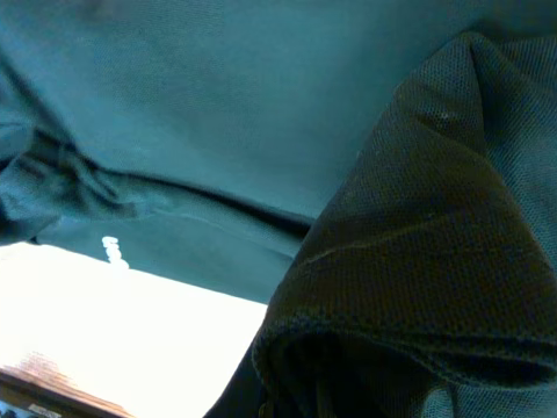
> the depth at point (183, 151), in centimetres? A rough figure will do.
Approximately 18 centimetres.
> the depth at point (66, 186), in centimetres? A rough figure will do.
Approximately 20 centimetres.
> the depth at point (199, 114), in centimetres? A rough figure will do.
Approximately 17 centimetres.
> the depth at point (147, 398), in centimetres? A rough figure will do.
Approximately 36 centimetres.
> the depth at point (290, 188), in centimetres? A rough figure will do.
Approximately 17 centimetres.
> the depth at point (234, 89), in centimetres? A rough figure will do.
Approximately 16 centimetres.
